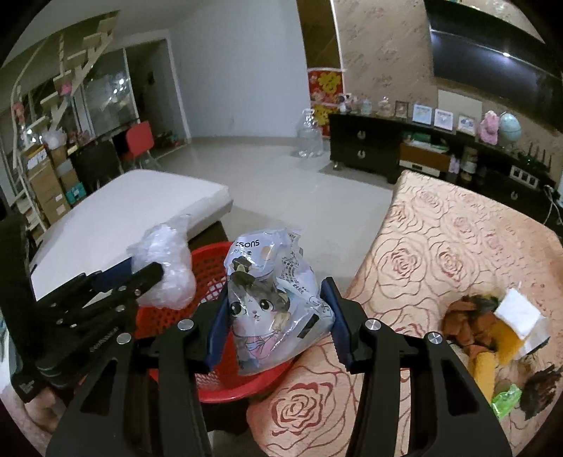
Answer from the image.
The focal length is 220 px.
Operator: Find which of the cartoon cat at (267, 299) and the rose-patterned cloth at (440, 246) lies farther from the camera. Tell me briefly.
Robot: The rose-patterned cloth, it's more distant.
Operator: Ranking pixel (437, 318) and pixel (102, 172) by distance from the camera, which comes out farther? Tell me briefly.
Robot: Pixel (102, 172) is farther.
Operator: Depth to pixel (275, 194), please. Answer in inches. Tell me briefly.
Robot: I'd estimate 54.2in.
